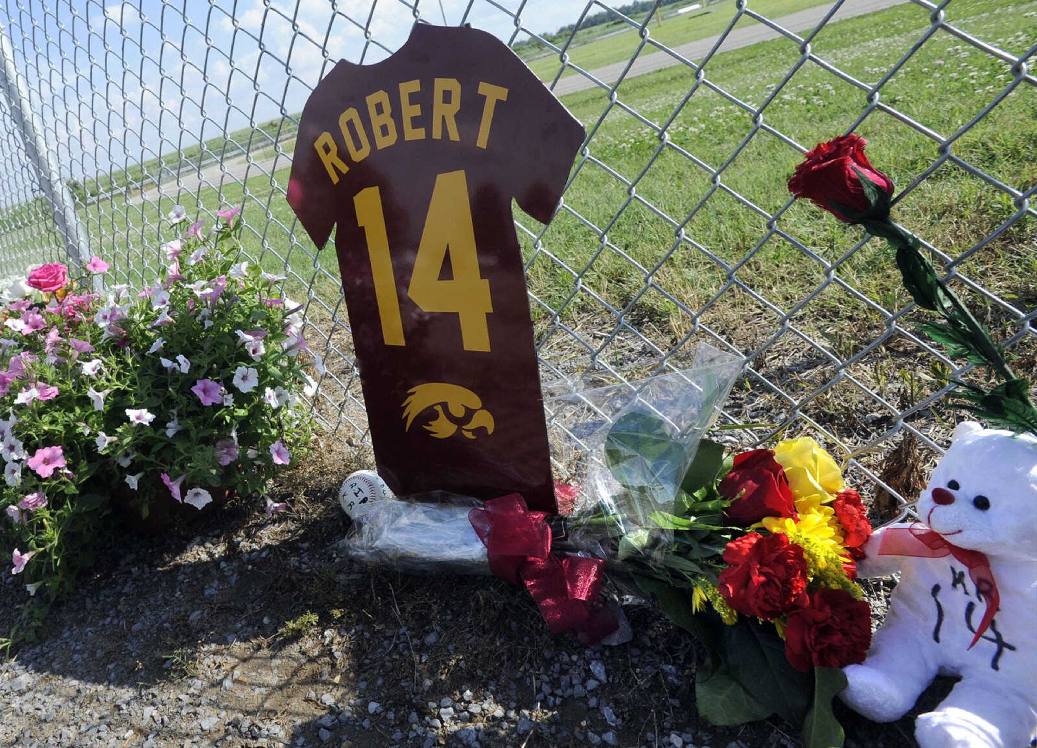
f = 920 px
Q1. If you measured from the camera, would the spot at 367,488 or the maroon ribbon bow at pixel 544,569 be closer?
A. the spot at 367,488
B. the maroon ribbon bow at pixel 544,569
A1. B

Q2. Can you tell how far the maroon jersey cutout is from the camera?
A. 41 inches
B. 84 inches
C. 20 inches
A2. A

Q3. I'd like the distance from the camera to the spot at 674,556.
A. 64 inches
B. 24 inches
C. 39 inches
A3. C

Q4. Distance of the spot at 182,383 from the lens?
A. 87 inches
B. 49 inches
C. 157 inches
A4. B

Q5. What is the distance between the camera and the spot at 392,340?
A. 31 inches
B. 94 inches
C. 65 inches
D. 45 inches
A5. D

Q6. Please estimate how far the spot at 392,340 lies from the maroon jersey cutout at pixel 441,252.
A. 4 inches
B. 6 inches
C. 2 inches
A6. B

